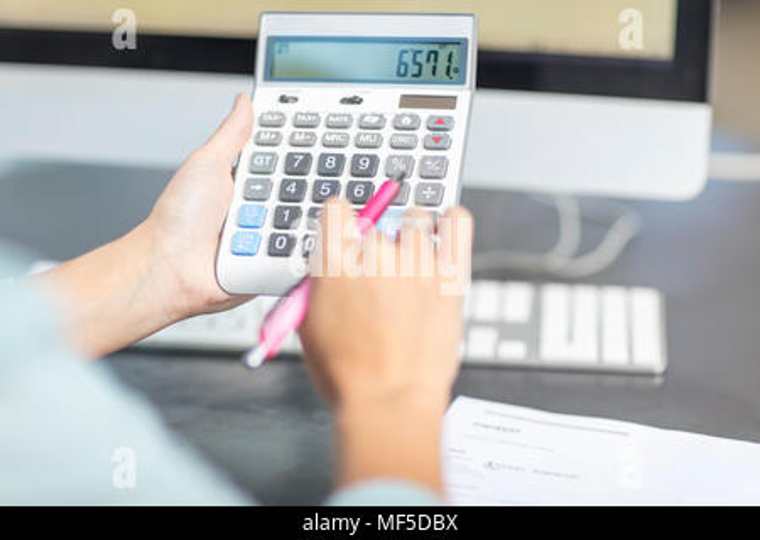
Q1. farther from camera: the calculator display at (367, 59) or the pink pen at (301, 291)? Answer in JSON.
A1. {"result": "calculator display"}

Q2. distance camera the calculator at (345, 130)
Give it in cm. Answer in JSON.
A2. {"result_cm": 78.7}

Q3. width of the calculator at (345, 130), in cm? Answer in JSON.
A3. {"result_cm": 13.8}

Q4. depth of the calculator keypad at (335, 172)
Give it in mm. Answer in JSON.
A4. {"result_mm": 777}

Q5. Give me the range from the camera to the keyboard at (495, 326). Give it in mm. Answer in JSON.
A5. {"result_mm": 869}

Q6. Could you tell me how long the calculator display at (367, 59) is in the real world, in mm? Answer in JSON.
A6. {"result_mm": 115}

